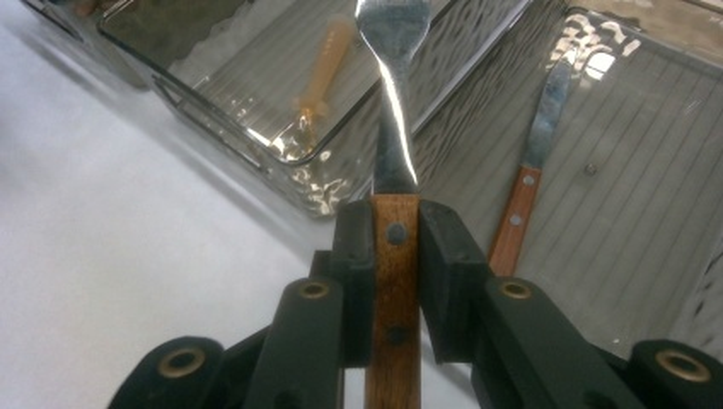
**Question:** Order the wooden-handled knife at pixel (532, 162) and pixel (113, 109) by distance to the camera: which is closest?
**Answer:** wooden-handled knife at pixel (532, 162)

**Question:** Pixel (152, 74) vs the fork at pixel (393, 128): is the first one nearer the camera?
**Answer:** No.

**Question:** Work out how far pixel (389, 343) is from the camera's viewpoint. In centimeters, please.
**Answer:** 8.3

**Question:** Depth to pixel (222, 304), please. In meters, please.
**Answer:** 0.213

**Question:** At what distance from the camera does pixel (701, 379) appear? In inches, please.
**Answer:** 2.0

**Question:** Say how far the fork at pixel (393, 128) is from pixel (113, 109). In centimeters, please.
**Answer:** 27.0

